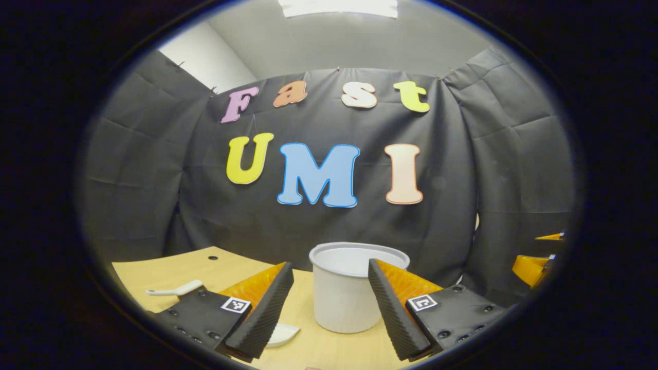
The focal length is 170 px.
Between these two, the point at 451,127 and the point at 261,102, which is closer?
the point at 451,127

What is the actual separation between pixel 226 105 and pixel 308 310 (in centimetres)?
167.2

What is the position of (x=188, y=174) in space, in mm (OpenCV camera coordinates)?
(-1147, -123, 986)

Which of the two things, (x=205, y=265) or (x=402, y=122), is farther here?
(x=402, y=122)

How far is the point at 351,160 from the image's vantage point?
0.828 m

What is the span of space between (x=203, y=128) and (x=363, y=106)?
52.19 inches

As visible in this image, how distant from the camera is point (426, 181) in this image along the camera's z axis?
750 mm

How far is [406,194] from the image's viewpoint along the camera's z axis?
30.15 inches

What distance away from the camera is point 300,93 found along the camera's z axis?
3.148ft

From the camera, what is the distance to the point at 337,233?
2.602 feet

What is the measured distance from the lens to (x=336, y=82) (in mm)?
920

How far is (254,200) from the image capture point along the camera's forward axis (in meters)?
0.879

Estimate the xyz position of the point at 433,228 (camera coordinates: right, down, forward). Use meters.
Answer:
(0.542, 0.239, 0.704)

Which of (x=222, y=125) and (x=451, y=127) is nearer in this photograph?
(x=451, y=127)

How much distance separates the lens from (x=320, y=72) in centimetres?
97.2

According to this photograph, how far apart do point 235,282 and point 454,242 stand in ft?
3.587

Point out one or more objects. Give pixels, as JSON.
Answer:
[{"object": "bin", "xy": [355, 288]}, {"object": "dustpan handle", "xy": [175, 292]}]
